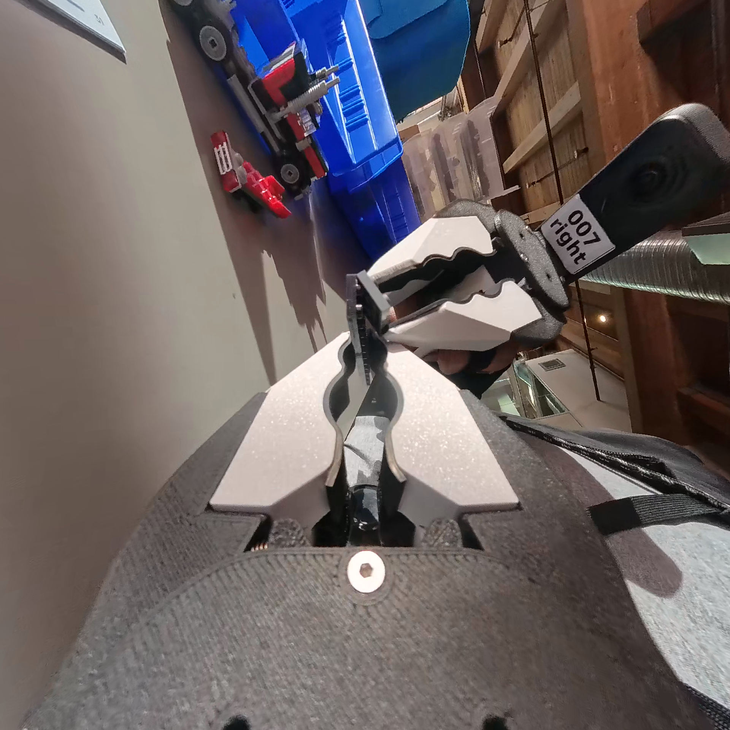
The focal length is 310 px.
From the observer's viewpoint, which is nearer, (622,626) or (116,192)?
(622,626)

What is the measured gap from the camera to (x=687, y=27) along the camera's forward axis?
254.8 centimetres

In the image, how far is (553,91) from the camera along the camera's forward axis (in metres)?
4.355

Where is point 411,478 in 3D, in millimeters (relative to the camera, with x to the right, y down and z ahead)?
(11, 26, 69)

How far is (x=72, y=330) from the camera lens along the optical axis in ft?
0.270

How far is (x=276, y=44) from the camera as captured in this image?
0.222 m

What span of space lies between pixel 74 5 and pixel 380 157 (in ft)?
1.030

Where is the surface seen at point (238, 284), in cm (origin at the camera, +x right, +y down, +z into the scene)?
(-6.6, -4.2, 15.9)

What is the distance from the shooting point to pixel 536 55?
403.6 centimetres

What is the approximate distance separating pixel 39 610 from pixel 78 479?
2.6 cm

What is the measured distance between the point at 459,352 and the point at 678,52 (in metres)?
4.534

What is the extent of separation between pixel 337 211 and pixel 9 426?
42.7 centimetres

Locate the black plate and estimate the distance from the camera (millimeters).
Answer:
(361, 335), 118 millimeters

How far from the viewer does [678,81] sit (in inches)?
106.89

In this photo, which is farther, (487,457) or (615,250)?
(615,250)

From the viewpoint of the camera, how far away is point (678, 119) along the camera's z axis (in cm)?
13.7

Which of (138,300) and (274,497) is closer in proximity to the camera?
(274,497)

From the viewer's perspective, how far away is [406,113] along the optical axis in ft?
2.435
